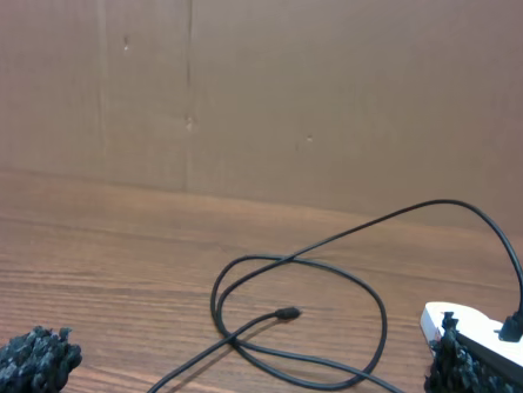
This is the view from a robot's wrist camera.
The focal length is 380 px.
### How much lateral travel brings the tool tip in line with the small connector at (516, 322)? Round it.
20 cm to the right

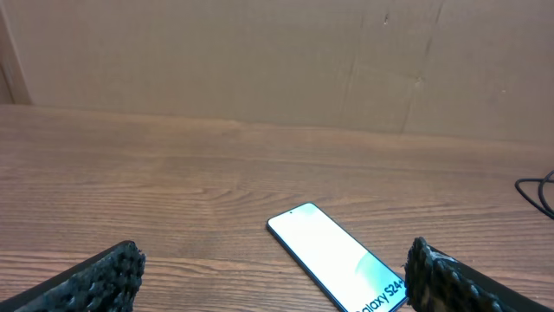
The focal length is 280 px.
### How much lateral travel brings the tool tip in line with the slim blue phone at (362, 286)? Round it.
8 cm to the right

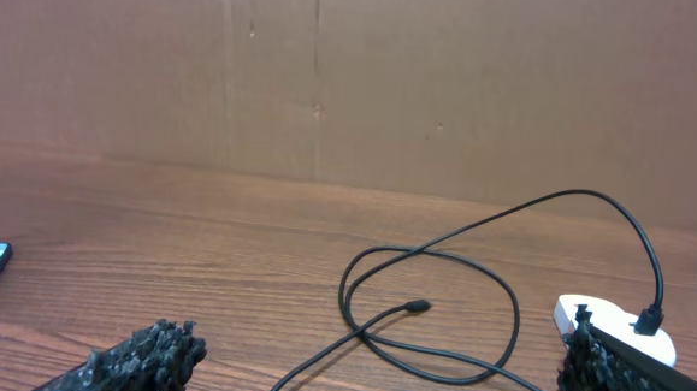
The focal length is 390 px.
### How much lateral travel brings the tool tip in line with the small connector at (651, 317)? Round it.
20 cm to the right

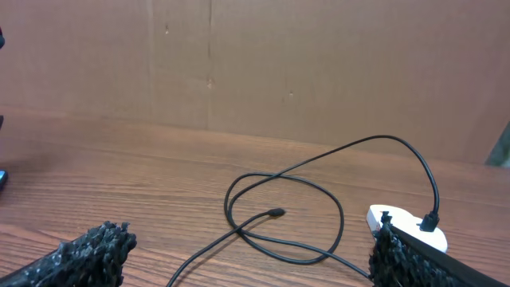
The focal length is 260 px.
### How much lateral travel brings the tool tip in line with the small connector at (431, 219)? Round it.
20 cm to the right

